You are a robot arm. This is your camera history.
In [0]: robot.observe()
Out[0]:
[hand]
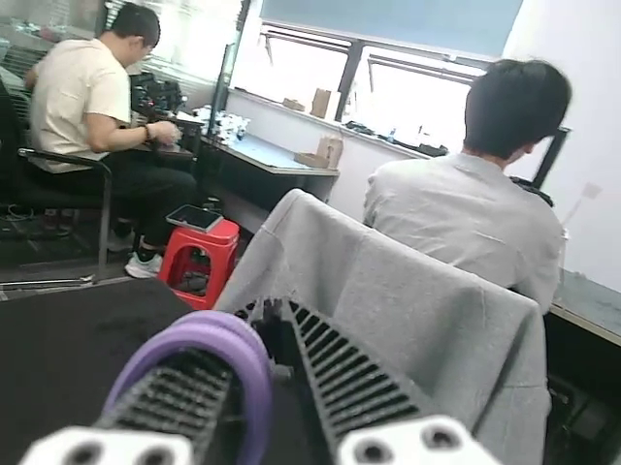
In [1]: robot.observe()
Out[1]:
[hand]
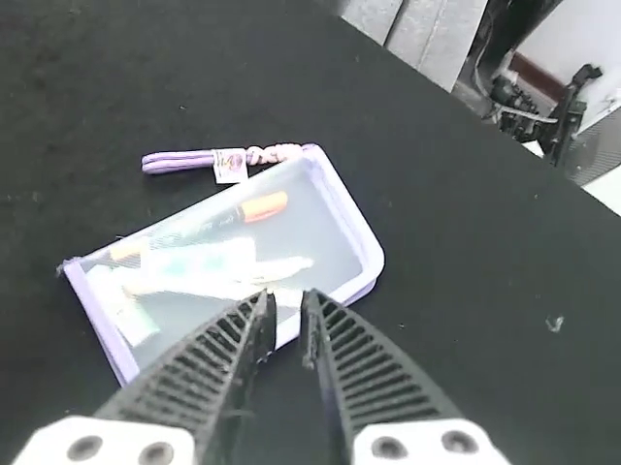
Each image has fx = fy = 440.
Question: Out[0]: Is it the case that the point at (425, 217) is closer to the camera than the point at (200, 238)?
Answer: Yes.

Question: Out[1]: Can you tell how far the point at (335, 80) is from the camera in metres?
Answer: 0.44

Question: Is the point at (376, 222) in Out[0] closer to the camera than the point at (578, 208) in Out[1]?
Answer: No.

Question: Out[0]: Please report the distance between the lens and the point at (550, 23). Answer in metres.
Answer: 1.76

